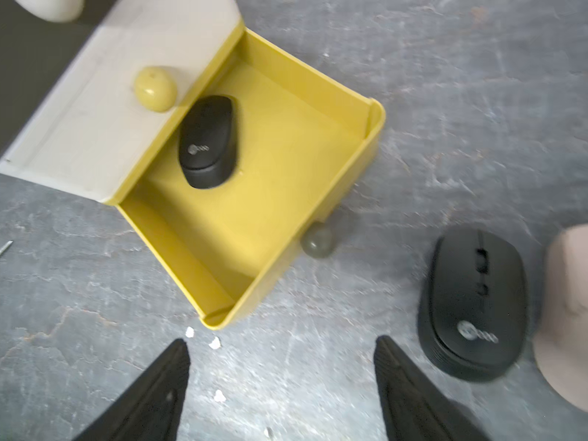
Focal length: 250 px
Input: With x growing to the right, is centre_x minus the yellow knob at x=154, y=85's x greater than zero?
Output: Yes.
Input: If the arm picks up objects in order from the right of the image to the left, which does it grab first, the yellow knob at x=154, y=85 or the black mouse at x=473, y=309?
Output: The black mouse.
Input: The black mouse at x=473, y=309 would end up on which side, left or right, if the picture were turned through 180°?
Output: Left.
